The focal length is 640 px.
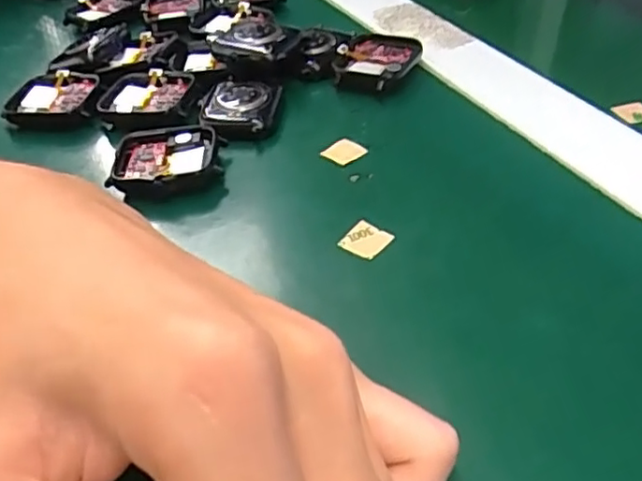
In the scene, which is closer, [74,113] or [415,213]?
[415,213]

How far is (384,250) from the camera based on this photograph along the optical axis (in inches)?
9.05

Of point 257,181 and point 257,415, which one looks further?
point 257,181

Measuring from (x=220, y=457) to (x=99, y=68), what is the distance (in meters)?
0.29

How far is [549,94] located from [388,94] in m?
0.07

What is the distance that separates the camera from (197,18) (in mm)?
374

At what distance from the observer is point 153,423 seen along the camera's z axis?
0.10 meters

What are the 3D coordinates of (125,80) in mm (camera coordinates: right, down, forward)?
(-98, -81, 322)

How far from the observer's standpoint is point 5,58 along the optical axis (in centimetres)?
37.8

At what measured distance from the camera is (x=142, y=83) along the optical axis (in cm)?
32.0

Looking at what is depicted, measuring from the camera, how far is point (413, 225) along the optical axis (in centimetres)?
24.0

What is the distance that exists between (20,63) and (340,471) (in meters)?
0.35

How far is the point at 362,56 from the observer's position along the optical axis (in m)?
0.33

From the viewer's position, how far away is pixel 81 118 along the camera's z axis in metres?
0.31

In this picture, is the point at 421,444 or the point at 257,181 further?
the point at 257,181

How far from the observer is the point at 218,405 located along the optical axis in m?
0.10

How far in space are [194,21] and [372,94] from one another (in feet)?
0.43

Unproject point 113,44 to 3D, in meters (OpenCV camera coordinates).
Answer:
(-0.114, -0.108, 0.352)

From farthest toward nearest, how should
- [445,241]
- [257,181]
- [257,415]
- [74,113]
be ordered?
[74,113] > [257,181] > [445,241] > [257,415]

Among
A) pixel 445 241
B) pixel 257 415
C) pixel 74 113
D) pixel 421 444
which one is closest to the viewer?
pixel 257 415

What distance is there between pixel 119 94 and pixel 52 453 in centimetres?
22.9

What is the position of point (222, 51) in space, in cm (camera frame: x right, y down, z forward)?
(-5.0, -9.5, 32.2)
